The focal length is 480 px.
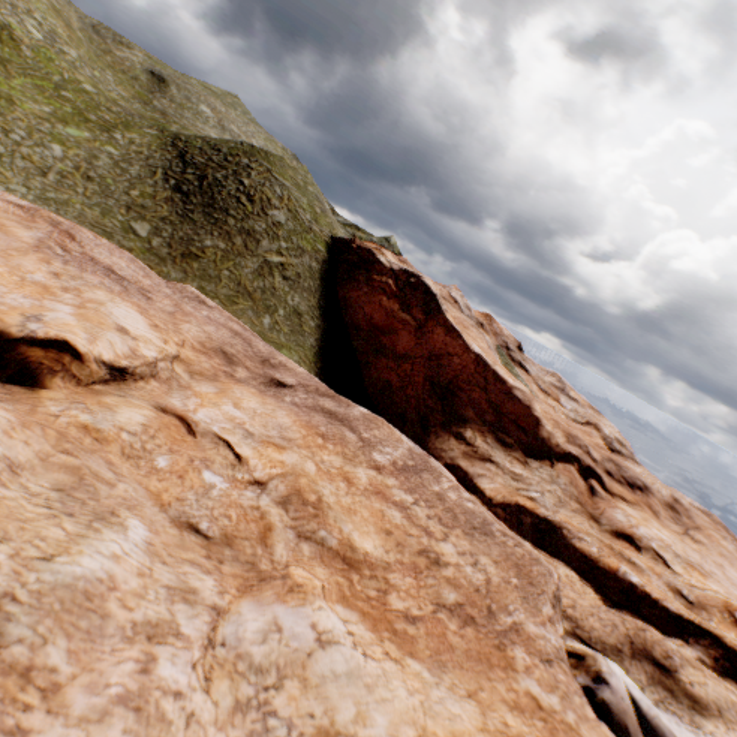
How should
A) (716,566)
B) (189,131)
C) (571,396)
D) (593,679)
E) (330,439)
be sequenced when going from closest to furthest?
(593,679) → (330,439) → (716,566) → (189,131) → (571,396)

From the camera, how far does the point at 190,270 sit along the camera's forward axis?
2985cm

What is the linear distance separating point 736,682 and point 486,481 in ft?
46.7

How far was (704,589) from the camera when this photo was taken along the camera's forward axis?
97.0ft

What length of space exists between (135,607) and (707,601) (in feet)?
97.3

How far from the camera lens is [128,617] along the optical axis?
33.3ft

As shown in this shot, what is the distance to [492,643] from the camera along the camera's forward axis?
47.1 feet

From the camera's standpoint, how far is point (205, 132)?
5737 centimetres

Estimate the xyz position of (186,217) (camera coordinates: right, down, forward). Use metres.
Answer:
(-12.49, -10.37, 32.32)

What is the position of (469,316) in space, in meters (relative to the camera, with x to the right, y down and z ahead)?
(10.27, -5.34, 48.84)

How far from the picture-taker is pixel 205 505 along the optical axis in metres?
14.5

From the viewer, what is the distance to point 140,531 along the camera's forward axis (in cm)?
1228

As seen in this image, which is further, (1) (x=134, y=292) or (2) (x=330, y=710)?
(1) (x=134, y=292)

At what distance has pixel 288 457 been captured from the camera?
18.1m

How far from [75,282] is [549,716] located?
22651 mm

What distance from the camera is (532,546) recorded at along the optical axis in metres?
27.4

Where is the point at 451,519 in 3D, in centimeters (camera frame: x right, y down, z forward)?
(318, 575, 1867)

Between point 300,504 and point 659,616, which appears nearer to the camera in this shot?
point 300,504

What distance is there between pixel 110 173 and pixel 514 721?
3627 centimetres

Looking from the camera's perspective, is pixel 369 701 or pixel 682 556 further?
pixel 682 556

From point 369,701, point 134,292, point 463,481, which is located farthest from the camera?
point 463,481

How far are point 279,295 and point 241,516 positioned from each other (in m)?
21.4

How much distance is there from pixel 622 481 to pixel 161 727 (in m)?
37.0
